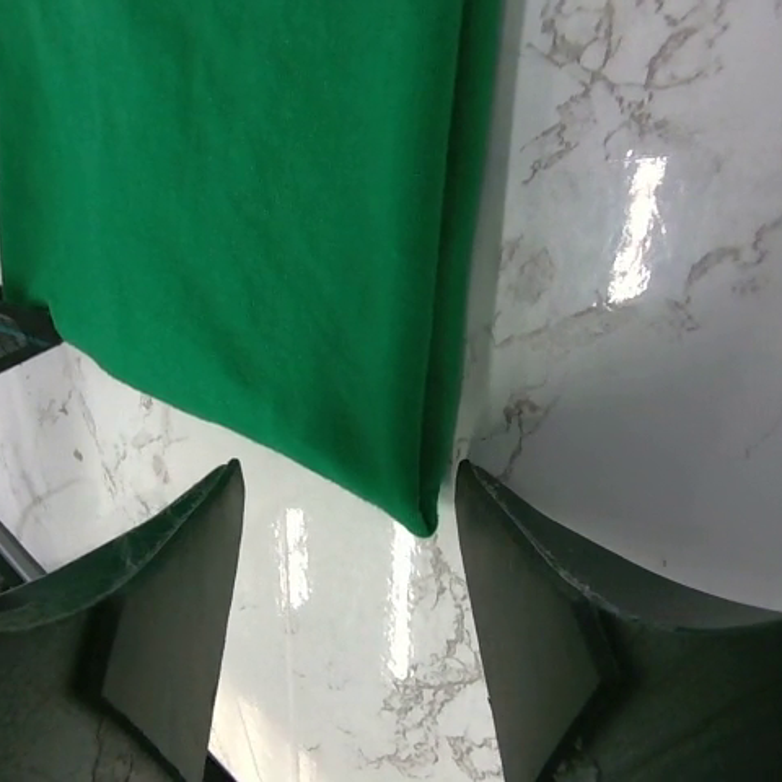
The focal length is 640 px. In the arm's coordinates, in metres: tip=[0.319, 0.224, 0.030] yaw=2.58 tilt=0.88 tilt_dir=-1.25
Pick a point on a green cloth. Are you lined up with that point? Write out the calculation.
Green cloth: at (240, 183)
Spot straight below the gripper: (361, 475)
Error right in the image ≈ -0.038 m
Error up in the image ≈ 0.066 m
Image right, in the arm's axes = (cos(yaw), sin(yaw)) = (cos(2.58), sin(2.58)) = (-0.846, 0.533)
Image up, in the arm's axes = (-sin(yaw), cos(yaw)) = (-0.533, -0.846)
Move = error right * image right + error up * image up = -0.038 * (-0.846, 0.533) + 0.066 * (-0.533, -0.846) = (-0.003, -0.076) m
Goal = tip + move = (0.319, 0.224) + (-0.003, -0.076) = (0.316, 0.148) m
Distance to move = sqrt((-0.003)^2 + (-0.076)^2) = 0.076 m
Lined up (within 0.02 m)? 0.076 >= 0.02, so no
